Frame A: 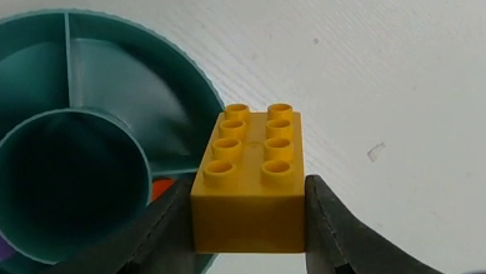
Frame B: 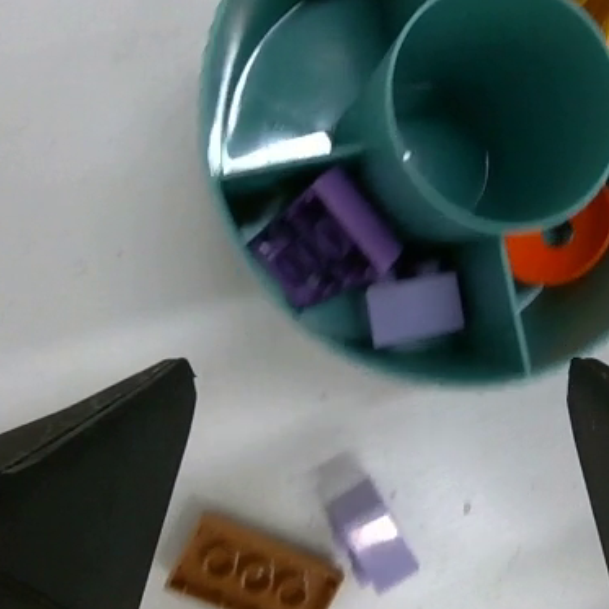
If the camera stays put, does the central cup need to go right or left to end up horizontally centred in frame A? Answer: right
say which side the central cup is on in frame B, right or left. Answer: right
